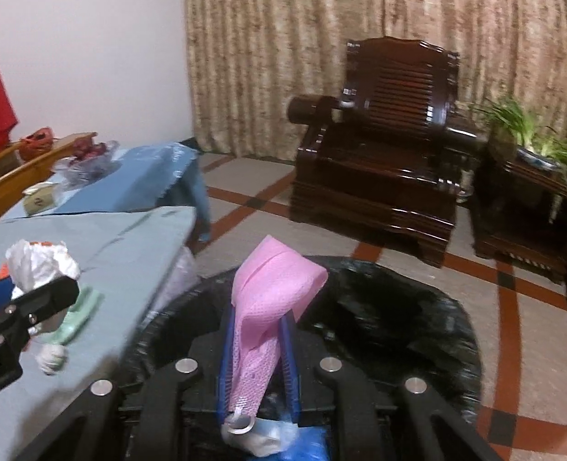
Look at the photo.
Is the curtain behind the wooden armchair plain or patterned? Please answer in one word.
Patterned

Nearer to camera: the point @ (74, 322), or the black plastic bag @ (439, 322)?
The black plastic bag.

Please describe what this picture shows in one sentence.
A gripper holds a pink item above a container lined with a black plastic bag, in a room with a cloth-covered surface, a dark wooden armchair, a potted plant and a curtain.

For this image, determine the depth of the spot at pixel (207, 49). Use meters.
2.075 metres.

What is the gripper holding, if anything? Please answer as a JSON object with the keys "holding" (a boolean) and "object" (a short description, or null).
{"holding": true, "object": "soft-looking pink item"}

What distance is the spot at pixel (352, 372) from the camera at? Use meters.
0.074 metres.

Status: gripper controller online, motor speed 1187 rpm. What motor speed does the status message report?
The reported motor speed is 1187 rpm.

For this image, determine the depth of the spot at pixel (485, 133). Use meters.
1.260 metres.

